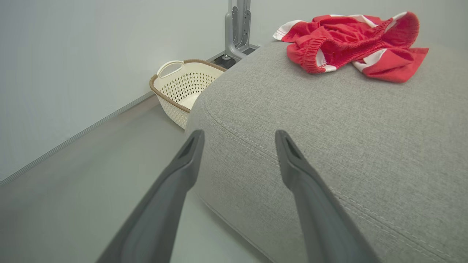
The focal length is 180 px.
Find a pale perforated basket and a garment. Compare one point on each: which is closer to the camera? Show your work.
Pale perforated basket: pixel (177, 87), depth ≈ 67.8 cm
Garment: pixel (355, 31), depth ≈ 26.9 cm
Compare the depths: 26.9 < 67.8
Closer: garment
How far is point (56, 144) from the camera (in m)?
0.463
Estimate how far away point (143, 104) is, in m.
0.671
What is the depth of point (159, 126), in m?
0.591
